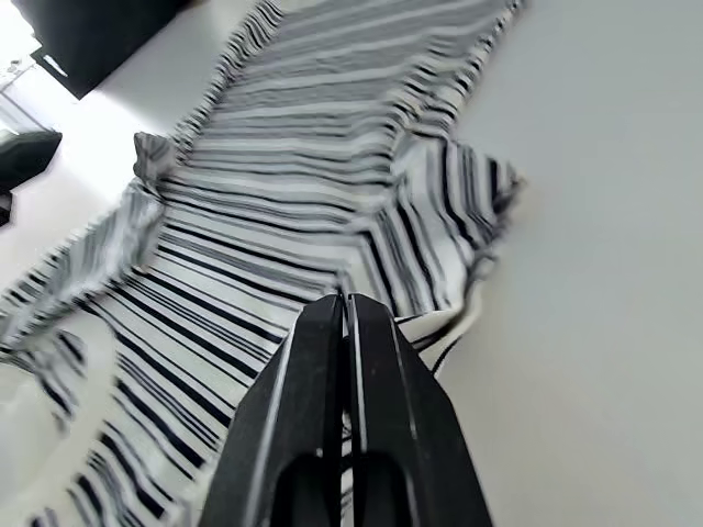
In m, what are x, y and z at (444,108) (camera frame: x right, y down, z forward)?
(0.055, -0.103, 0.195)

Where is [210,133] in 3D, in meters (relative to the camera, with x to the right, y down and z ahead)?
(-0.137, -0.148, 0.329)

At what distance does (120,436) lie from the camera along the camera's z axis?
173mm

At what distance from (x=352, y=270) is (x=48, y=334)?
0.867 feet

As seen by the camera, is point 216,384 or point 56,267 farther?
point 56,267

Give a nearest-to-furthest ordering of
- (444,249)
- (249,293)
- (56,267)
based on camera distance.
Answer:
(444,249) < (249,293) < (56,267)

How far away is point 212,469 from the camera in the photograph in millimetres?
144

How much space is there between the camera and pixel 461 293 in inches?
5.07

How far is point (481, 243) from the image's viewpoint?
0.456 ft

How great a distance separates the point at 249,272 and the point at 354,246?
71 mm

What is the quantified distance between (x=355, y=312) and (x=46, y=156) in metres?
0.318

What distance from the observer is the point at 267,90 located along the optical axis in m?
0.324

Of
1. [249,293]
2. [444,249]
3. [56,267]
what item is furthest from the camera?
[56,267]

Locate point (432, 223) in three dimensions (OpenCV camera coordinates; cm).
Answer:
(3.6, -2.7, 14.7)

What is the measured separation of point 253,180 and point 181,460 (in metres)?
0.185

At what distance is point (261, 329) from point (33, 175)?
252mm

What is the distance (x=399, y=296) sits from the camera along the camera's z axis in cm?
13.9

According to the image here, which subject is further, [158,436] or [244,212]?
[244,212]

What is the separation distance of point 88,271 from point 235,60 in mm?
291

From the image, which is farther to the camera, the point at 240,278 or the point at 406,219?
the point at 240,278

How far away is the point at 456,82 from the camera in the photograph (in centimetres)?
20.2

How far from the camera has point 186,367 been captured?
0.590 feet

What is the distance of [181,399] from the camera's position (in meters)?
0.170
